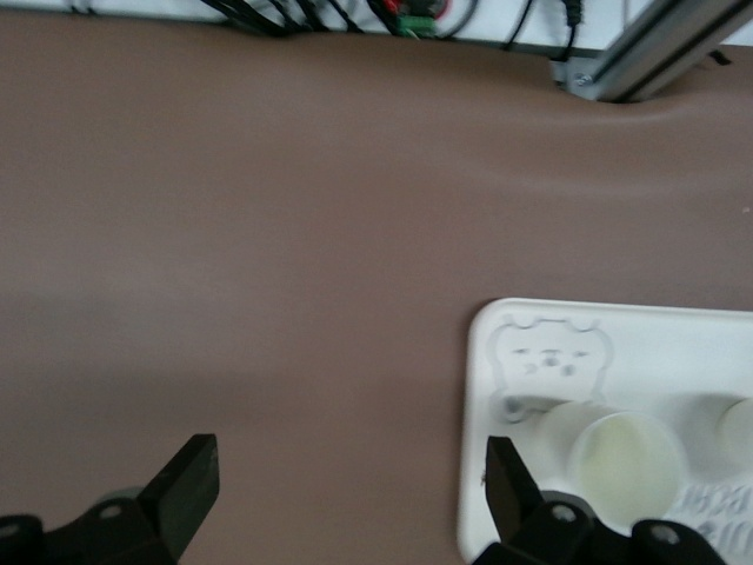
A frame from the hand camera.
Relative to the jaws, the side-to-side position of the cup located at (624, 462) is 18.4 centimeters right.
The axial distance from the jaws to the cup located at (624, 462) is 15.2 centimeters.
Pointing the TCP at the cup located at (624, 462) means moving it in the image down.
